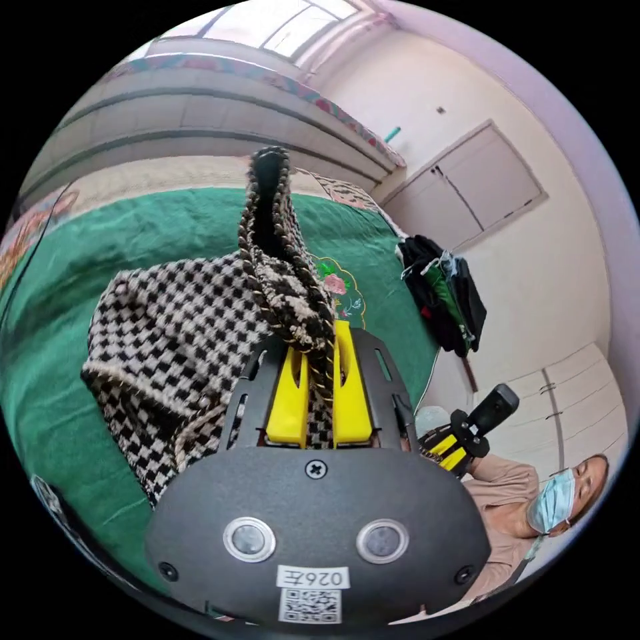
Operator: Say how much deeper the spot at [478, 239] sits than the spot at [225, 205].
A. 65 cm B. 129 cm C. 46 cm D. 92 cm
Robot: B
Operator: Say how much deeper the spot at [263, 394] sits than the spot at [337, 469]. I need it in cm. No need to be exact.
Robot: 3 cm
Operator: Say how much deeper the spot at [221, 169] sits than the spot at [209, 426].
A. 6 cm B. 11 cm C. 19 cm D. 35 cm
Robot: C
